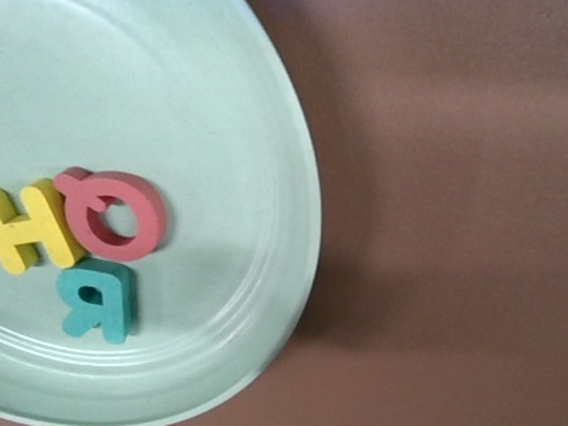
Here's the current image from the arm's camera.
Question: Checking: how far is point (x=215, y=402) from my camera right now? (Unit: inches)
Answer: 7.9 in

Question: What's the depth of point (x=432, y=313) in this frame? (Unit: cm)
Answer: 20.6 cm

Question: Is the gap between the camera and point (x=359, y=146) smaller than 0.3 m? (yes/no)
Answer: yes

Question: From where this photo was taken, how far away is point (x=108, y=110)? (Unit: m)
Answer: 0.189 m

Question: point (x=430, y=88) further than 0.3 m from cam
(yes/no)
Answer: no

